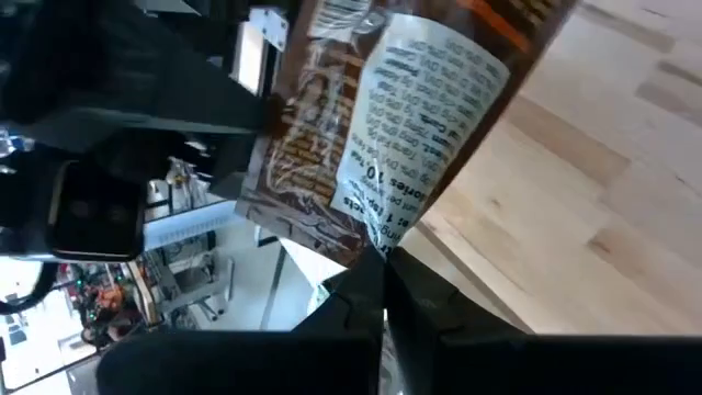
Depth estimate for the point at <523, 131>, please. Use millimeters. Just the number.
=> 354
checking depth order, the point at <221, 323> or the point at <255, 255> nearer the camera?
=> point at <255, 255>
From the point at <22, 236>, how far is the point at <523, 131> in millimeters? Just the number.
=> 381
